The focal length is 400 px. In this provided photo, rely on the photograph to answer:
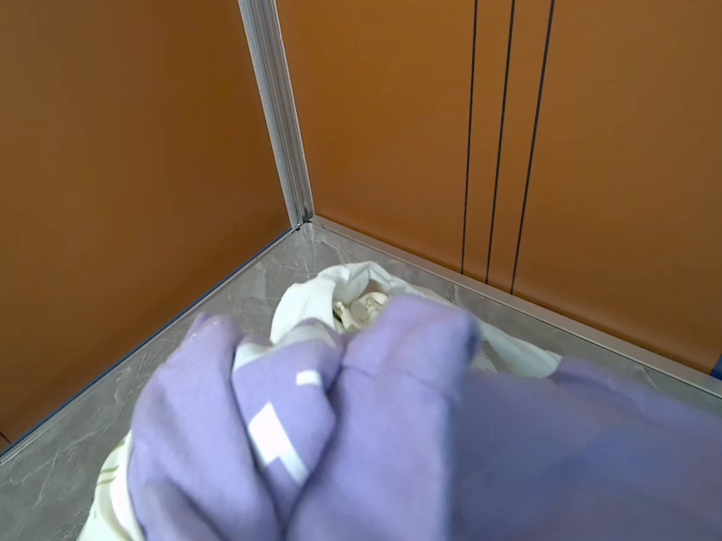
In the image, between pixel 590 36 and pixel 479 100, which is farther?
pixel 479 100

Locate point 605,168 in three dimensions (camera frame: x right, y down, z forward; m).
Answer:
(0.243, -0.102, 0.469)

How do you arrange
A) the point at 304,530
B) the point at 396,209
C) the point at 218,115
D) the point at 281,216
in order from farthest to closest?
the point at 281,216 → the point at 396,209 → the point at 218,115 → the point at 304,530

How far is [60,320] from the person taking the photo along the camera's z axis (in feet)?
1.692

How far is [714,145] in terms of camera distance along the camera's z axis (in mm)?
410

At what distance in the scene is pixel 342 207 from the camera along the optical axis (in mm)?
771

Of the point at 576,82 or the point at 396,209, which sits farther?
the point at 396,209

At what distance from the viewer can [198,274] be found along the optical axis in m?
0.686

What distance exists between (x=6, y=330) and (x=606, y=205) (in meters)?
0.752

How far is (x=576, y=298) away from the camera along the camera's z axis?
58.3 cm

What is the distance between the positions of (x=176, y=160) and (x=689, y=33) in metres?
0.585

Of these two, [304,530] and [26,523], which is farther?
[26,523]

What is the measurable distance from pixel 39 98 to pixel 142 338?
0.392m

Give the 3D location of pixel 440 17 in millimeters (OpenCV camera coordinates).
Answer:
(87, -273, 465)

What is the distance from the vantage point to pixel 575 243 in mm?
539

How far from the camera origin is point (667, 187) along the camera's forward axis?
450 millimetres

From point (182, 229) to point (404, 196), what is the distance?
371mm

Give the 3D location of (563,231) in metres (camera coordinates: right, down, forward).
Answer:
(0.231, -0.047, 0.538)

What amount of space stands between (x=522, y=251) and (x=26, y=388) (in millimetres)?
727

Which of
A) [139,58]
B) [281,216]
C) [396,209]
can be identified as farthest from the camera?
[281,216]

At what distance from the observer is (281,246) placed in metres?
0.733

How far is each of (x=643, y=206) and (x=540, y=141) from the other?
11.2cm

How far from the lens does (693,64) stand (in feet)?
1.258
